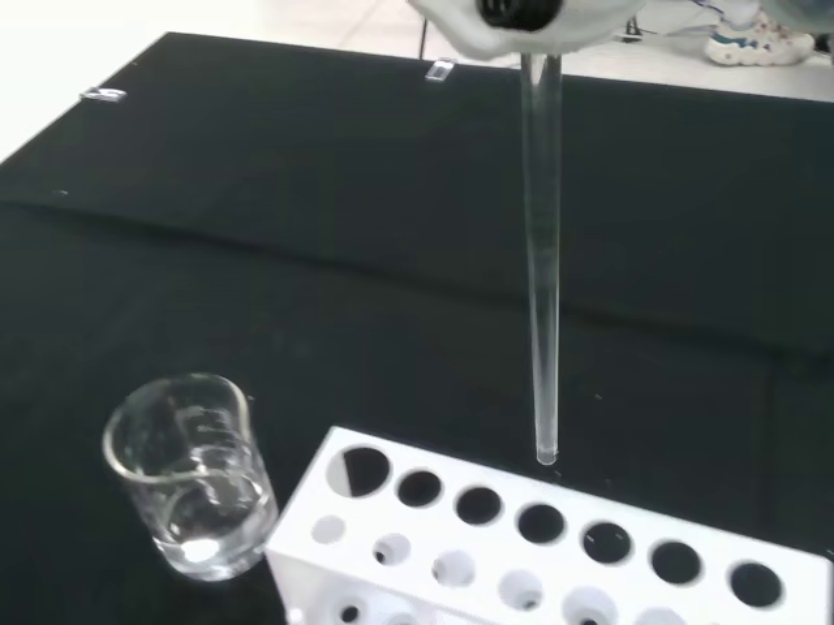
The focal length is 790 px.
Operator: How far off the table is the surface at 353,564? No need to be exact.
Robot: ~3 in
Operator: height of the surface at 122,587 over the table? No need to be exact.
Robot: ~0 in
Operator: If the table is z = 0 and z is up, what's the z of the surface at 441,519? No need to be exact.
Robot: ~4 in
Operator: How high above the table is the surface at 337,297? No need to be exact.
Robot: ~0 in
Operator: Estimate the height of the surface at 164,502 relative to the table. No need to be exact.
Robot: ~3 in
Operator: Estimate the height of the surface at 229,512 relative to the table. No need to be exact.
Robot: ~2 in
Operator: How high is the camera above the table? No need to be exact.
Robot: ~16 in
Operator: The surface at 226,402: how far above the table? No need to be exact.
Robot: ~3 in
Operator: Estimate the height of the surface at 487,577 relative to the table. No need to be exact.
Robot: ~4 in
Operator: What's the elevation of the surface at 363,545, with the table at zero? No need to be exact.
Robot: ~3 in
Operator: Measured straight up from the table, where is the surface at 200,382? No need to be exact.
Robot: ~4 in
